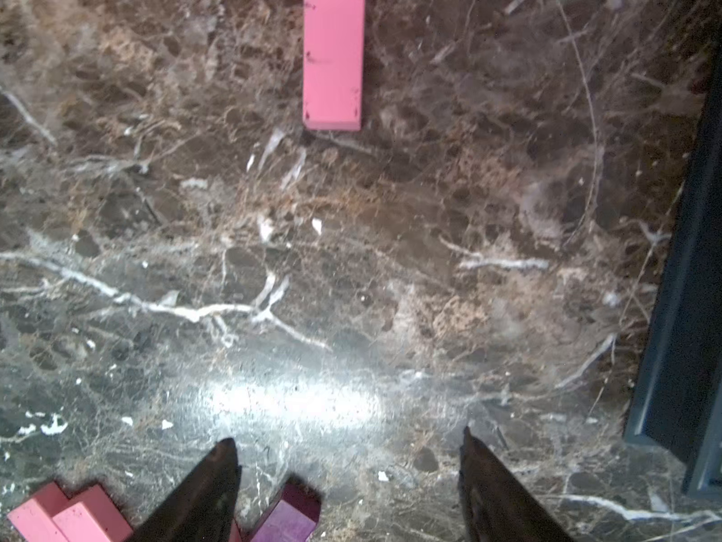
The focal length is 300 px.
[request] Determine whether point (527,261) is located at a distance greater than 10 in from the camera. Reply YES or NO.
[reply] NO.
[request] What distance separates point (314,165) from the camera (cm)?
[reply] 17.0 cm.
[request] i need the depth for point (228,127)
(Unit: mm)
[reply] 168 mm.
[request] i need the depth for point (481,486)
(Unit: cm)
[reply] 7.9 cm.
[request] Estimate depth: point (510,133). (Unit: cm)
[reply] 16.5 cm.
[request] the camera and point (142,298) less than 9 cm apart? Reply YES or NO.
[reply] NO.
